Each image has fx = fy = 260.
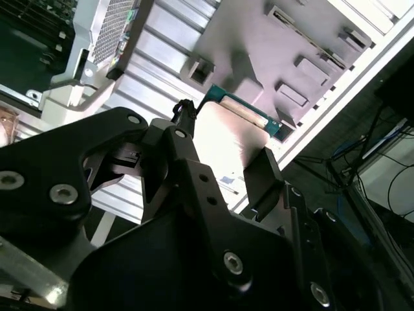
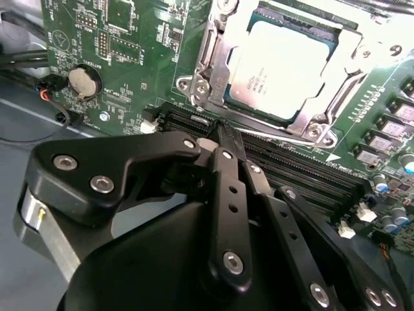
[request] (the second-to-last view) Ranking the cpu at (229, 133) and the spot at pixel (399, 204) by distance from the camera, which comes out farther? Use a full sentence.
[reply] Of the cpu at (229, 133) and the spot at pixel (399, 204), the more distant from the viewpoint is the spot at pixel (399, 204).
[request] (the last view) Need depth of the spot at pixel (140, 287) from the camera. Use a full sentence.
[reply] Seen from the camera, the spot at pixel (140, 287) lies at a depth of 58 millimetres.
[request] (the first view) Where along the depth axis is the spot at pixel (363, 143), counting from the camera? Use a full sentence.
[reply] The distance from the camera to the spot at pixel (363, 143) is 1264 millimetres.
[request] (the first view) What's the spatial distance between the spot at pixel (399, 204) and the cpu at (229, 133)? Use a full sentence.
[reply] The real-world distance between the spot at pixel (399, 204) and the cpu at (229, 133) is approximately 1789 millimetres.
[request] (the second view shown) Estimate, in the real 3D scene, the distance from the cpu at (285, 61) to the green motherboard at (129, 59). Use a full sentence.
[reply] A string stretched from the cpu at (285, 61) to the green motherboard at (129, 59) would measure 94 millimetres.
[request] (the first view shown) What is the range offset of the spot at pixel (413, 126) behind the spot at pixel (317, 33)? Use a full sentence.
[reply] The camera's distance to the spot at pixel (413, 126) is greater than its distance to the spot at pixel (317, 33) by 696 millimetres.
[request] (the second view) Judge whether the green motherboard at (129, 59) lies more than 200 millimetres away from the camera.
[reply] no
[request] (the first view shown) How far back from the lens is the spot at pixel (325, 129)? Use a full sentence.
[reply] The camera's distance to the spot at pixel (325, 129) comes out to 1384 millimetres.
